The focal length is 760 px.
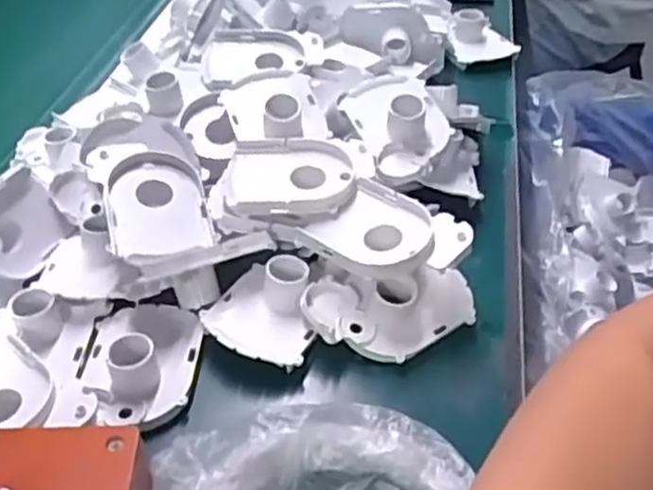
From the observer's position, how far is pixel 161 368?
444 mm

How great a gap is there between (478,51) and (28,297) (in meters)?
0.498

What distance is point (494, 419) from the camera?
450 mm

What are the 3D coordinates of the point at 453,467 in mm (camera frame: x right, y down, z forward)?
(63, 111, 380)

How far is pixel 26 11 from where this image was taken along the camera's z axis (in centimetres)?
95.6

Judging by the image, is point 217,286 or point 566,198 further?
point 566,198

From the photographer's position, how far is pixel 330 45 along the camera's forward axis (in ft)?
2.243

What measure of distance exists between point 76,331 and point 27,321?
0.030 metres

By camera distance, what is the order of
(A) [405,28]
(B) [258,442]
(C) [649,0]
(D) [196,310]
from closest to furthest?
(B) [258,442] → (D) [196,310] → (A) [405,28] → (C) [649,0]

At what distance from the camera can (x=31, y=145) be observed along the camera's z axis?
0.614 meters

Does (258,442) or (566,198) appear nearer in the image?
(258,442)

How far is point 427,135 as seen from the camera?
1.792 feet

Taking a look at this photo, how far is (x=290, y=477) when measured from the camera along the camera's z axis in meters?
0.389

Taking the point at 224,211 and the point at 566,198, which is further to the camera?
the point at 566,198

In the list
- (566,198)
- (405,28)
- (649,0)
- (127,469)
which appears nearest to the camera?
(127,469)

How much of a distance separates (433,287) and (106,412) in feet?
0.677

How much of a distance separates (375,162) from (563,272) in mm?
270

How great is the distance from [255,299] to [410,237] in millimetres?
106

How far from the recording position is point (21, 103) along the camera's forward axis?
1.023m

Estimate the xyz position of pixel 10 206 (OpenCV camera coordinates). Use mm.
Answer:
(-209, -25, 503)

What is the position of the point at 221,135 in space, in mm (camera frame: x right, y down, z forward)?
(-76, -79, 551)

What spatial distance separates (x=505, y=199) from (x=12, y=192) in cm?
36.0

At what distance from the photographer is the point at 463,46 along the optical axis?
2.478 feet
